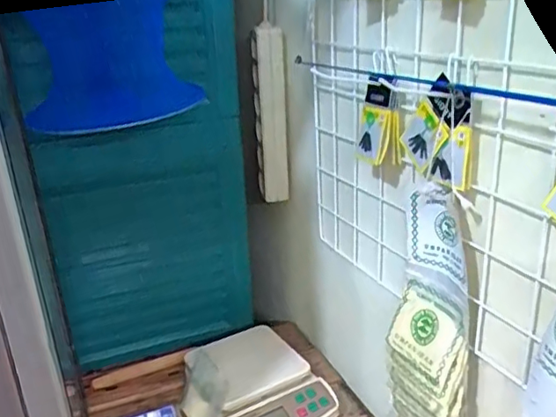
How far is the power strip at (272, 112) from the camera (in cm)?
83.1
